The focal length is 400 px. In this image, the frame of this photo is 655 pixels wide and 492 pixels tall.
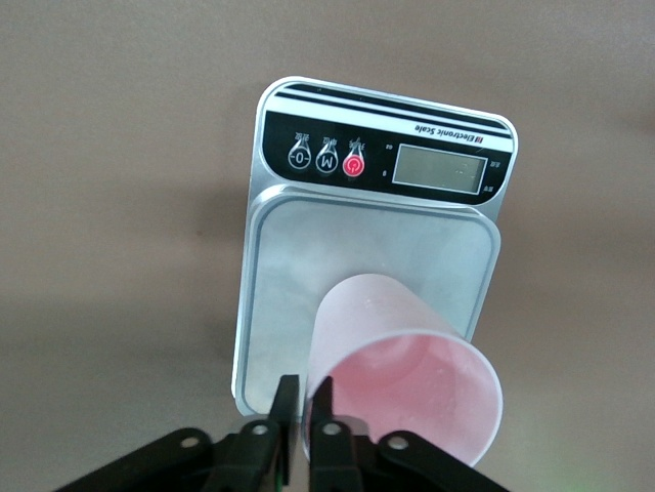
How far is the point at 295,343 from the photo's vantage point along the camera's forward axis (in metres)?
0.235

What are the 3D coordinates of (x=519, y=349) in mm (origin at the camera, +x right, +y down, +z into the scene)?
(146, 76, 305)

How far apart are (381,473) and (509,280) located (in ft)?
0.686

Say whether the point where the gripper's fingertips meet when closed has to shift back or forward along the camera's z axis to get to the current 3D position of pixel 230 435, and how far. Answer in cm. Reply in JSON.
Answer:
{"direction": "back", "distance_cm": 3.9}

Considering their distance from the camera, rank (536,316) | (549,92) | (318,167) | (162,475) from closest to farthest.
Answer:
(162,475) → (318,167) → (549,92) → (536,316)

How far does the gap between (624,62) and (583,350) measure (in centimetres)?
21.2

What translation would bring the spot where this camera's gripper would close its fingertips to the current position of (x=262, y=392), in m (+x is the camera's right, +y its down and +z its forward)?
(-0.032, 0.025, 0.080)

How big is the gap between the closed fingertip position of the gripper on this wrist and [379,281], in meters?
0.078

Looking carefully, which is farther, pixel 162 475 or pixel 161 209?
pixel 161 209

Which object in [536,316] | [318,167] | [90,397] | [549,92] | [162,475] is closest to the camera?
[162,475]

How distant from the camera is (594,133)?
248mm

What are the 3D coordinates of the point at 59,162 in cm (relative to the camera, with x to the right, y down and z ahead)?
(-13.8, -4.5, 20.1)

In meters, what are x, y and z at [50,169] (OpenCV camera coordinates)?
(-0.143, -0.041, 0.201)

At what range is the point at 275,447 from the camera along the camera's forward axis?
11.1 cm

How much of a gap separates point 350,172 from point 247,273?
0.077m

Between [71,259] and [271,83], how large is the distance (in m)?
0.147

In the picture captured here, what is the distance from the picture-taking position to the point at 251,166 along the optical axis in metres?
0.220

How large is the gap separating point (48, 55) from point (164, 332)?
0.518 ft

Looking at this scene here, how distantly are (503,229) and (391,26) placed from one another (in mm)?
143

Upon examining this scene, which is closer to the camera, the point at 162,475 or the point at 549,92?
the point at 162,475

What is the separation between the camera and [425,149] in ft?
0.687

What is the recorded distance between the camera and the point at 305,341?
0.236 metres

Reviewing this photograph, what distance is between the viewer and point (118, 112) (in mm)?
197

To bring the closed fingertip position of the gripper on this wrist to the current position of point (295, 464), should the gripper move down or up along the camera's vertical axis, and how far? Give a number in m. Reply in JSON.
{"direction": "down", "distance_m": 0.099}

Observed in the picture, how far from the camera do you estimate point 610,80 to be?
0.237 meters

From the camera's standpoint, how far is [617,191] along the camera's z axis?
268mm

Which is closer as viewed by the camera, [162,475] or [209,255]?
[162,475]
